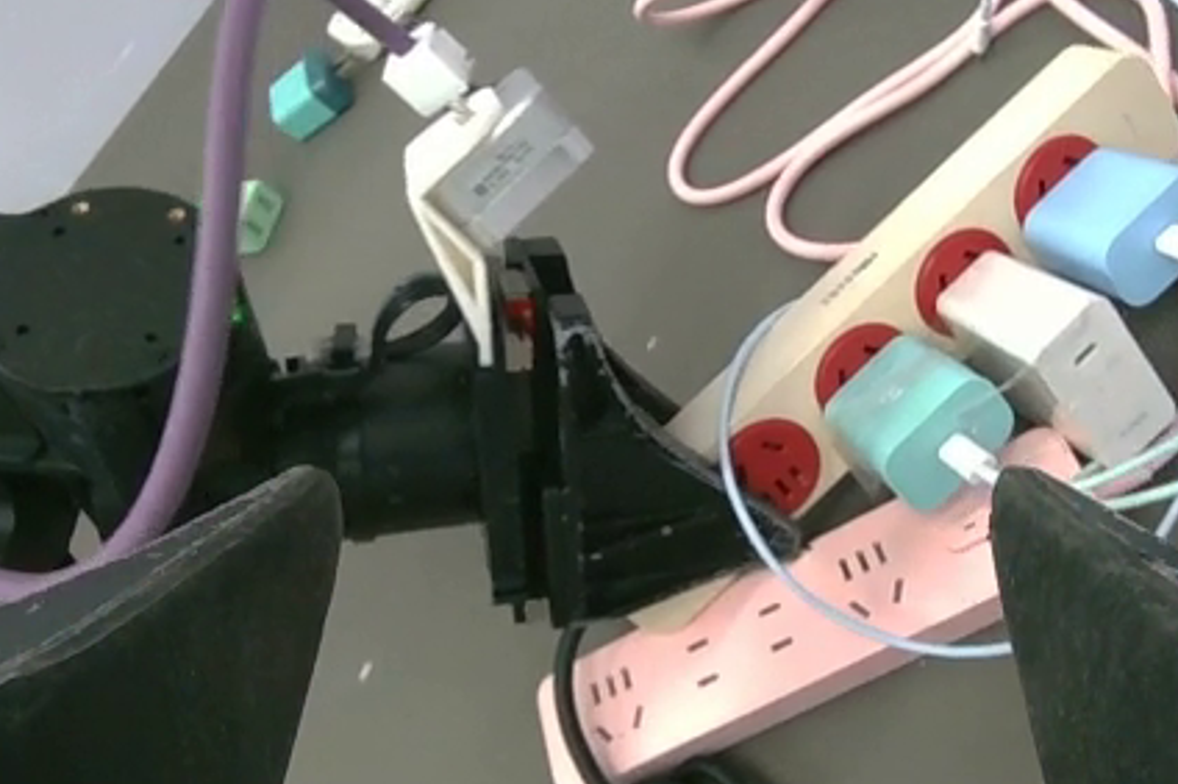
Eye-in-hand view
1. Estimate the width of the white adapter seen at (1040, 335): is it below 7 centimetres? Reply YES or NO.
YES
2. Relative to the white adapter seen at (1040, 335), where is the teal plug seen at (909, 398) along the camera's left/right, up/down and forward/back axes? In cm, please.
left 3.4; down 1.9; forward 1.6
